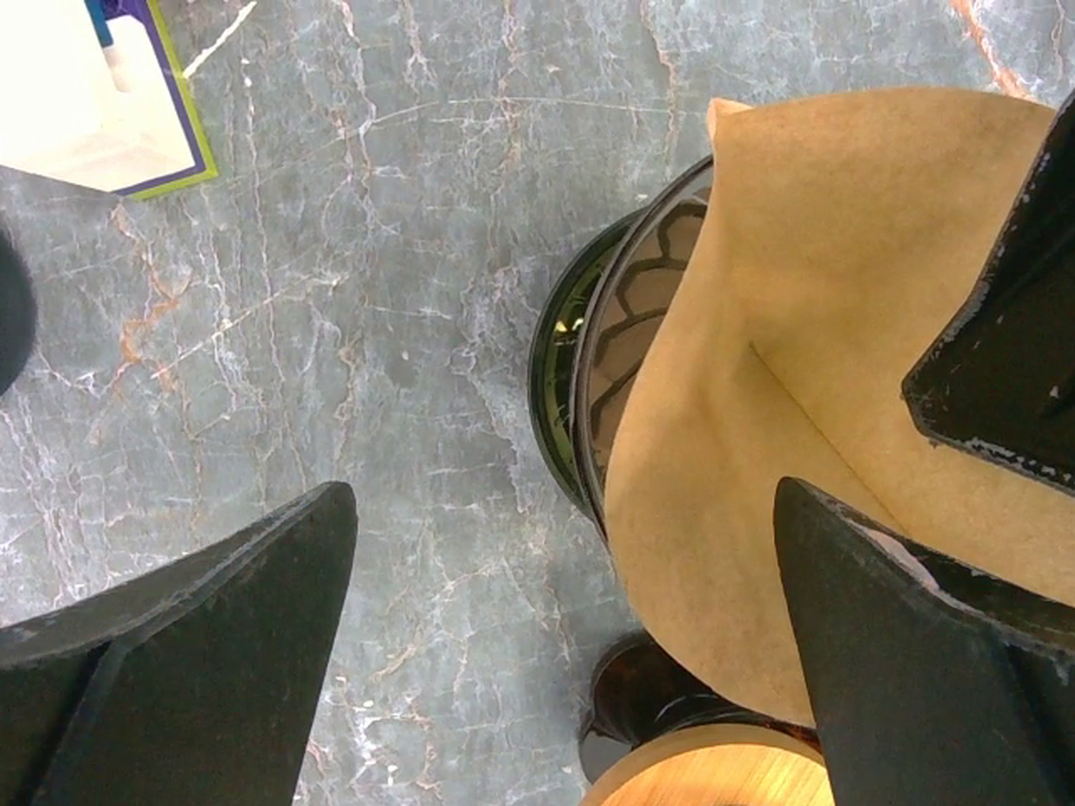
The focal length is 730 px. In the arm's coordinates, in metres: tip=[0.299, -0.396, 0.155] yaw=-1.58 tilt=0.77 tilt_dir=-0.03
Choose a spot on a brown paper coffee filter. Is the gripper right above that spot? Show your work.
Brown paper coffee filter: pixel (869, 180)
Where the gripper would land: (557, 412)
Gap right in the picture ≈ 0.049 m
Gap up in the picture ≈ 0.057 m
Picture right, in the arm's axes = (cos(yaw), sin(yaw)) = (cos(-1.58), sin(-1.58)) = (-0.009, -1.000)
Picture up, in the arm's axes = (-sin(yaw), cos(yaw)) = (1.000, -0.009)
Move = gap right · picture right + gap up · picture up = 0.049 · (-0.009, -1.000) + 0.057 · (1.000, -0.009) = (0.057, -0.050) m
Goal = tip + move = (0.299, -0.396) + (0.057, -0.050) = (0.356, -0.446) m
Distance to move = √(0.057² + (-0.050)²) = 0.076 m
Lined up (within 0.02 m)? 0.076 ≥ 0.02, so no
